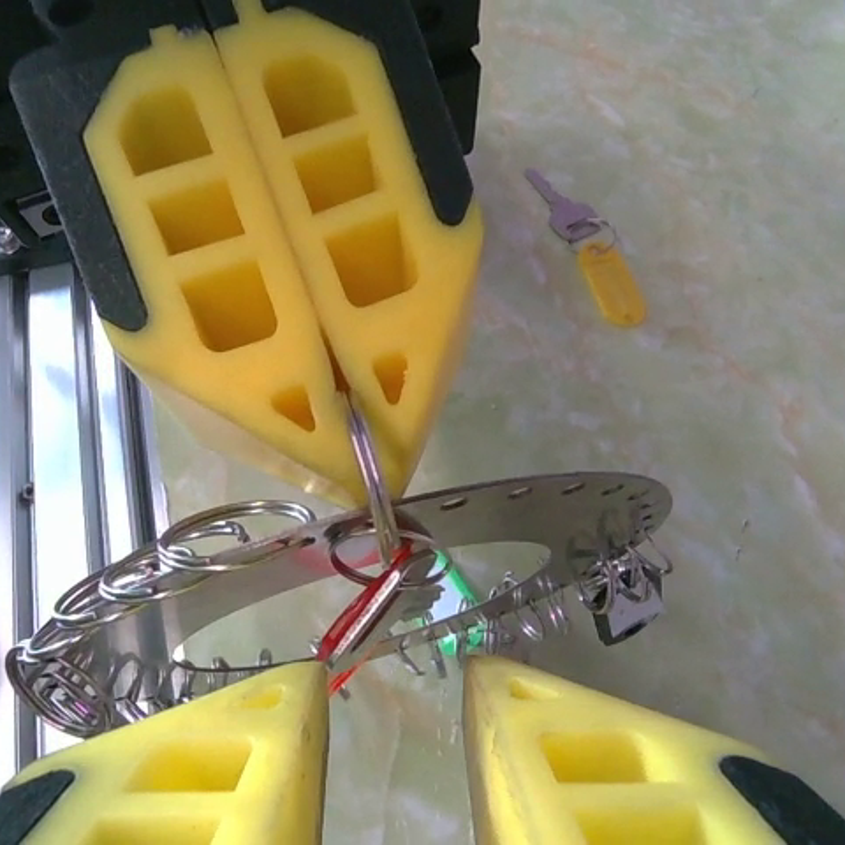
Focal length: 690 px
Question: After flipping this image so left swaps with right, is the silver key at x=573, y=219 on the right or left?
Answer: Left

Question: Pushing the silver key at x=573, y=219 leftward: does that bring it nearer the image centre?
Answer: Yes

